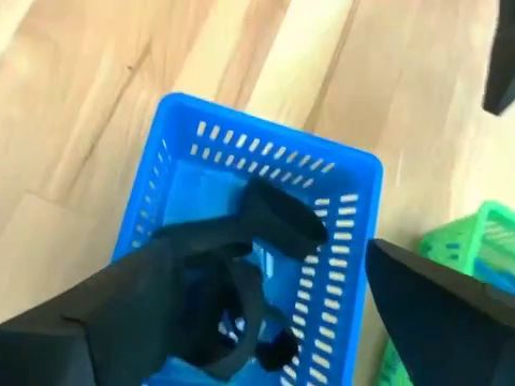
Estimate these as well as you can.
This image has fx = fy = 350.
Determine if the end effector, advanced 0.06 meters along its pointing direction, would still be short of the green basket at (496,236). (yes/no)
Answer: yes
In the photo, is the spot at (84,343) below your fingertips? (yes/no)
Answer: yes
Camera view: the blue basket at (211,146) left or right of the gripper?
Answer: left
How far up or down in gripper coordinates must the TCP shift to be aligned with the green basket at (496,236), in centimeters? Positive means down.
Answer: 4.2
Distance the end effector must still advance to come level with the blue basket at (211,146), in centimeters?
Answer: 8.8
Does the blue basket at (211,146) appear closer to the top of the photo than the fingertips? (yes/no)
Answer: yes
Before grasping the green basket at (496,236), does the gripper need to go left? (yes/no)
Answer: no
